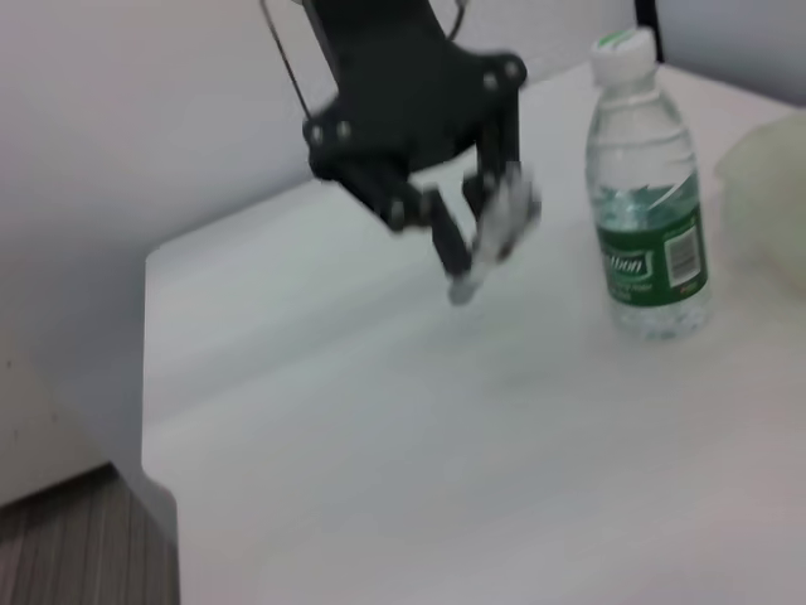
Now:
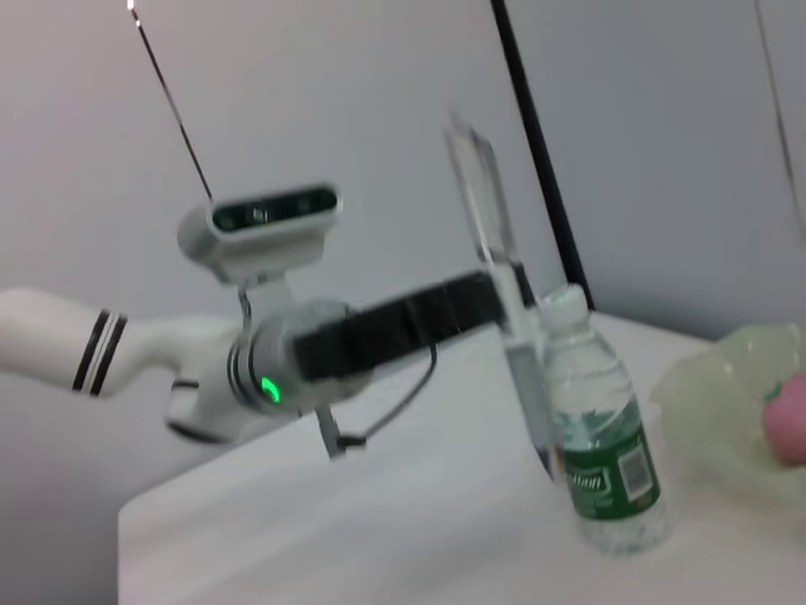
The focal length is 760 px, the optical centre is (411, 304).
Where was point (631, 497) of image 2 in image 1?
[674, 283]
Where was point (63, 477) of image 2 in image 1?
[86, 220]
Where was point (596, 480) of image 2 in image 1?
[636, 264]
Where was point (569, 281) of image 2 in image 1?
[640, 23]
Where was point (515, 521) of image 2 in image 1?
[543, 297]
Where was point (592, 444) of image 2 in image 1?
[638, 224]
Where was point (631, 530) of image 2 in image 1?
[668, 316]
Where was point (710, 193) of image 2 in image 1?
out of view
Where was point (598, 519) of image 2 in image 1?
[633, 305]
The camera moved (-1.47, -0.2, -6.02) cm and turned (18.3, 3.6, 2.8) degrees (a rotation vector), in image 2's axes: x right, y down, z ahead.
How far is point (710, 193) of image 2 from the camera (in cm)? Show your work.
In image 1: out of view, so can't triangulate
Depth by eye ~ 72.1 cm
